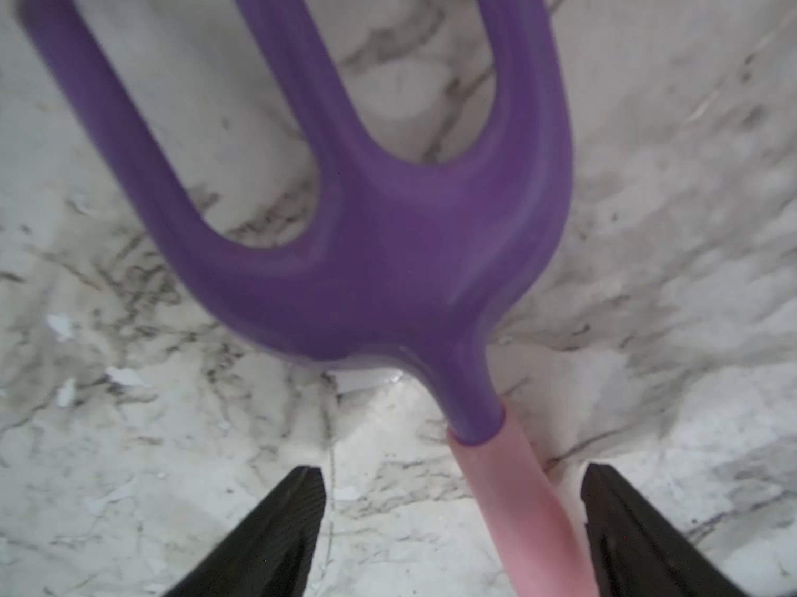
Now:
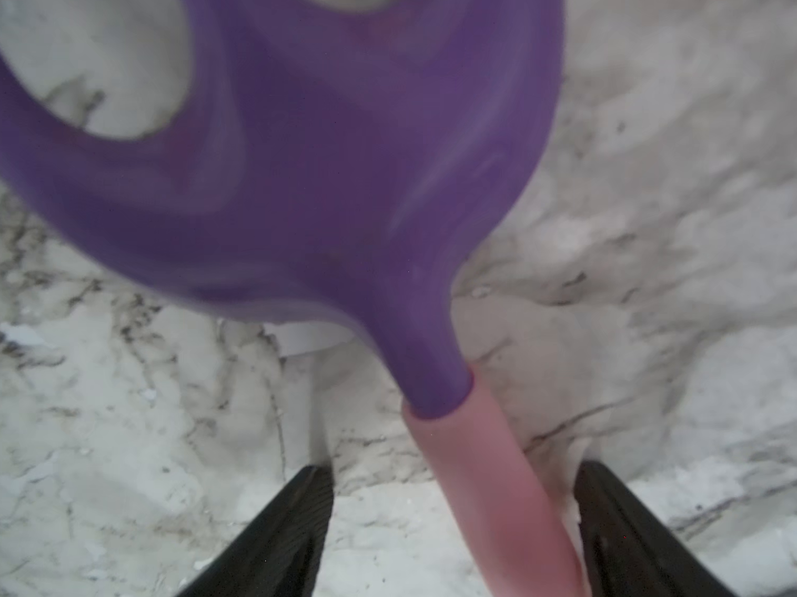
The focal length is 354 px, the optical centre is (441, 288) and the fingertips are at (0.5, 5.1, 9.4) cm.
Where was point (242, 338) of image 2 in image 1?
[307, 378]
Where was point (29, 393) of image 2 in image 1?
[122, 425]
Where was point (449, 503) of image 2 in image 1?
[484, 517]
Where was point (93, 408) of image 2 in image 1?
[175, 437]
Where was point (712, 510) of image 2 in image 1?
[705, 524]
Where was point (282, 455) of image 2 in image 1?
[332, 477]
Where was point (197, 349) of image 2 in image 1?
[268, 387]
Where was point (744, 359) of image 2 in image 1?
[724, 393]
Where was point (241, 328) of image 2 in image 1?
[307, 370]
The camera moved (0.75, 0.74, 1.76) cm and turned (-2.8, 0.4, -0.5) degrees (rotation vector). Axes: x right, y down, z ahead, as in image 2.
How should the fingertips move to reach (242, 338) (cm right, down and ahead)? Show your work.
In image 1: (307, 378)
Lens distortion: small
Corrected for the turn = (307, 378) rotated by (2.8, -0.4, 0.5) degrees = (305, 359)
Parallax in x = 305 - 242 = 63 px
Pixels from centre = 305 - 441 = -136 px
Depth = (focal length * move right - pixels from centre * move ahead) / parallax = (354 * 0.75 - (-136) * 1.76) / 63 = (265.5 - (-239.36)) / 63 = 504.86 / 63 = 8.0 cm
Right of the camera = (x - centre x) * depth / focal length = (242 - 441) * 8.0 / 354 = -4.5 cm
Down from the camera = (y - centre y) * depth / focal length = (338 - 288) * 8.0 / 354 = 1.1 cm
From the fingertips = (right, down, depth) - fingertips = (-4.5, 1.1, 8.0) - (0.5, 5.1, 9.4) = (-5.0, -4.0, -1.4) cm
Between the fingers? no
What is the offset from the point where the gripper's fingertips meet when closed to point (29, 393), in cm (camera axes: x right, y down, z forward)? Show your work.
In image 1: (122, 425)
Lens distortion: small
Corrected for the turn = (122, 425) rotated by (2.8, -0.4, 0.5) degrees = (122, 404)
Parallax in x = 122 - 29 = 93 px
Pixels from centre = 122 - 441 = -319 px
Depth = (focal length * move right - pixels from centre * move ahead) / parallax = (354 * 0.75 - (-319) * 1.76) / 93 = (265.5 - (-561.44)) / 93 = 826.94 / 93 = 8.9 cm
Right of the camera = (x - centre x) * depth / focal length = (29 - 441) * 8.9 / 354 = -10.4 cm
Down from the camera = (y - centre y) * depth / focal length = (393 - 288) * 8.9 / 354 = 2.6 cm
From the fingertips = (right, down, depth) - fingertips = (-10.4, 2.6, 8.9) - (0.5, 5.1, 9.4) = (-10.9, -2.5, -0.5) cm
Between the fingers? no
